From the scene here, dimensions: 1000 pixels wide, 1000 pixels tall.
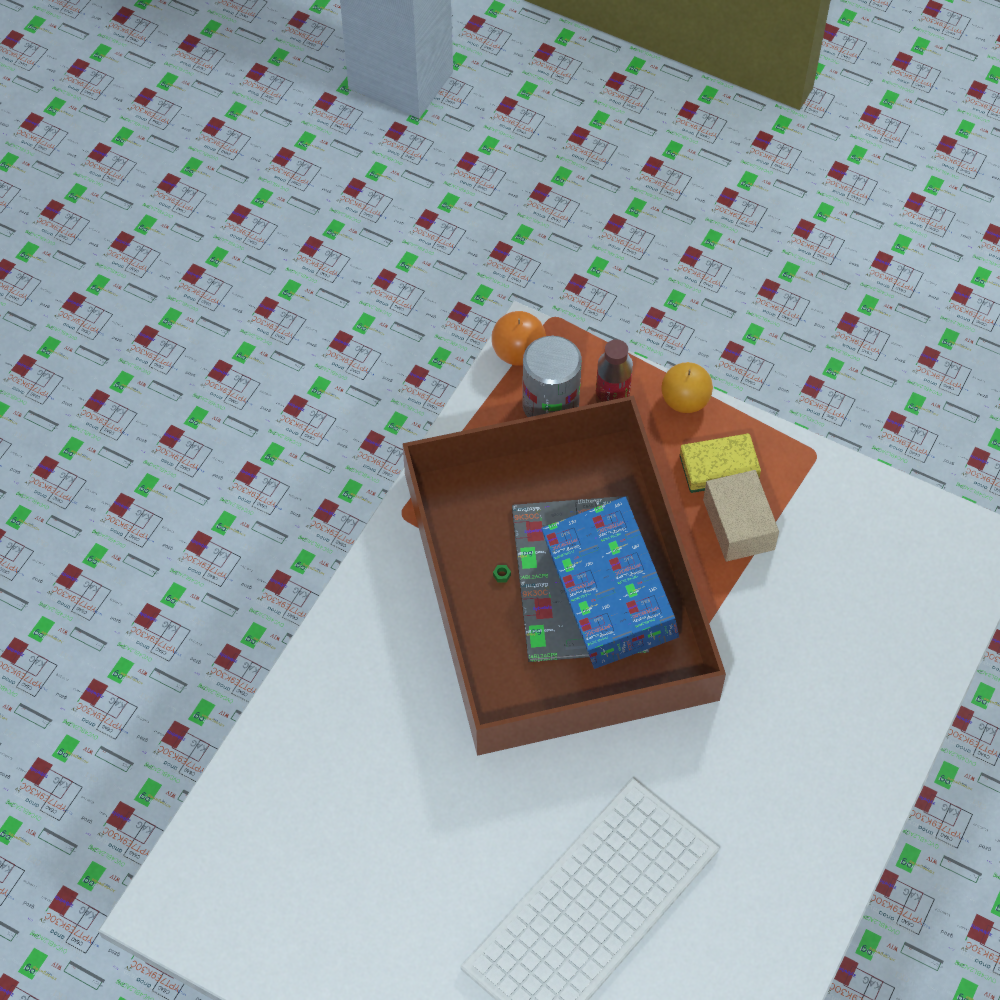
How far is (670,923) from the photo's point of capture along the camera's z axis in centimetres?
227.6

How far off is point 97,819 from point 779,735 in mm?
1363

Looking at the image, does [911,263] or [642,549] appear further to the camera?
[911,263]

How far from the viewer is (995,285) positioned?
3.834 meters

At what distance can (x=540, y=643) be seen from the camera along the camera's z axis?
2438 millimetres

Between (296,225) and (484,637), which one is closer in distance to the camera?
(484,637)

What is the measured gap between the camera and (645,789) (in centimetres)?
234.2

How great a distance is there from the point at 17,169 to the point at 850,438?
171.4cm

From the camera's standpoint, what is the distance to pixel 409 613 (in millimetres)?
2473

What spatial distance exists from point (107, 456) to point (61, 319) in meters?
0.325

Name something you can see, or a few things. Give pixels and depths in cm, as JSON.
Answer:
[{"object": "sponge", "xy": [717, 459], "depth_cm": 255.4}, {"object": "can", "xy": [551, 376], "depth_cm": 251.6}]

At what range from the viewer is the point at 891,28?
163.93 inches

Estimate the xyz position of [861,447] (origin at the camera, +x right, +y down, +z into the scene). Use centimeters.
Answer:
(65.7, -9.5, 365.1)

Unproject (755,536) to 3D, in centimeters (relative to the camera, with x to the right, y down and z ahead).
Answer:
(31.4, 4.5, 247.1)

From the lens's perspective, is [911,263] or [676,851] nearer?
[676,851]

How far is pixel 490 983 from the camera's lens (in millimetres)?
2227

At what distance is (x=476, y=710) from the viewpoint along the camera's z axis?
7.887 ft

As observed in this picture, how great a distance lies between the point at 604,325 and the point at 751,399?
12.38 inches
